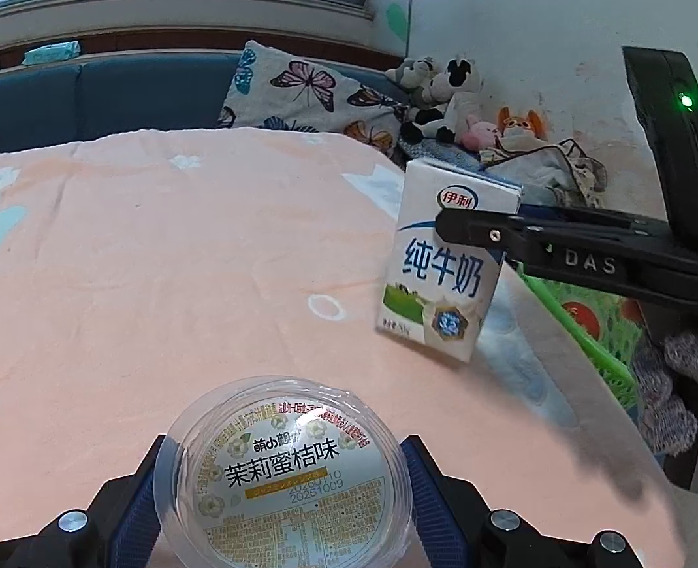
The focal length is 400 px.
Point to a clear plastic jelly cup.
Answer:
(287, 504)

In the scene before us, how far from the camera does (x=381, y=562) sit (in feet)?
0.269

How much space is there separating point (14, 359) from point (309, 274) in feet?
0.701

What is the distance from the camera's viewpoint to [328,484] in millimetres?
95

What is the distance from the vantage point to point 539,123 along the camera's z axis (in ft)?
3.750

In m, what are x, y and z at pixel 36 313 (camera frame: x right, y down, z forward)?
(-0.198, 0.012, 0.201)

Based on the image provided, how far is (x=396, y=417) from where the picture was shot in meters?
0.217

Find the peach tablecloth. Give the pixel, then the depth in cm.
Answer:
(59, 288), 22.3 cm

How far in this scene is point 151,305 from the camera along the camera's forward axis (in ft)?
0.768

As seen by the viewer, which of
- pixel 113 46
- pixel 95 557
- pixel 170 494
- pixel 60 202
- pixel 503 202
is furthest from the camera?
pixel 113 46

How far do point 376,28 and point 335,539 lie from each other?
7.100ft

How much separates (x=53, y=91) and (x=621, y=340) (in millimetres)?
1450

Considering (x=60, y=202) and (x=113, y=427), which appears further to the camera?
(x=60, y=202)

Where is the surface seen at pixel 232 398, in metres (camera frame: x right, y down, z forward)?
(-0.032, 0.032, 0.105)

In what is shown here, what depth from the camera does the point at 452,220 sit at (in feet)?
0.695

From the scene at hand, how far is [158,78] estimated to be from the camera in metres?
0.998

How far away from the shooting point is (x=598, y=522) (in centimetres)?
18.9

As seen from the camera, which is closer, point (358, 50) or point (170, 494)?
point (170, 494)

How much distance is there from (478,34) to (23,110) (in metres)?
1.553
